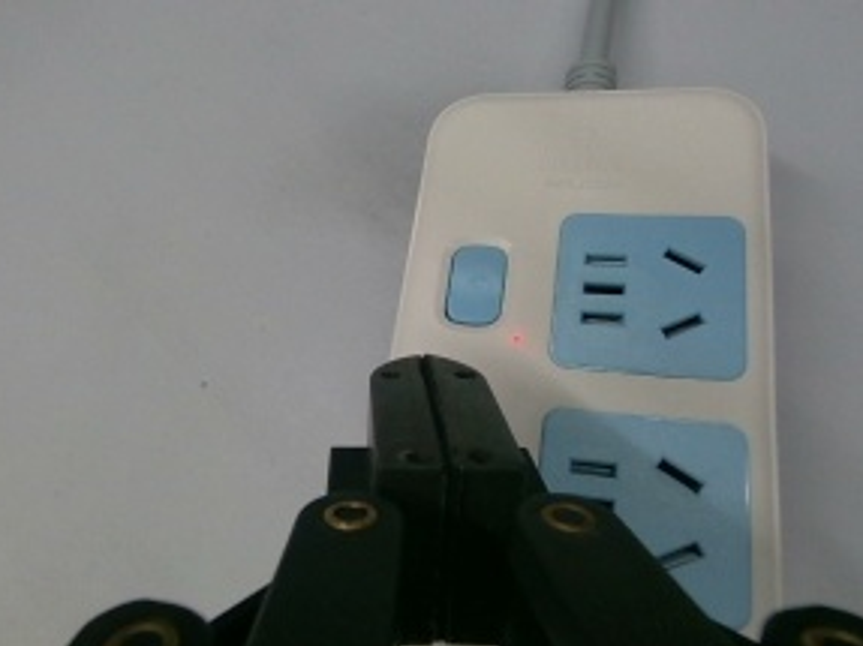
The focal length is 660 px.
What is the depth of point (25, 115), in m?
0.23
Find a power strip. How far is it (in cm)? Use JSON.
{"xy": [587, 277], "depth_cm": 12.9}
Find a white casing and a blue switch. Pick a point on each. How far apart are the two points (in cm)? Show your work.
White casing: at (539, 157), depth ~ 14.2 cm
Blue switch: at (476, 277), depth ~ 13.5 cm
Gap across the image ~ 3.1 cm
Depth gap = 14.2 - 13.5 = 0.7 cm
Straight-line distance = sqrt(gap across the image**2 + depth gap**2) = sqrt(3.1**2 + 0.7**2) = 3.2 cm
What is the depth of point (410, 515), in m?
0.07
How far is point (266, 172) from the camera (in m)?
0.20
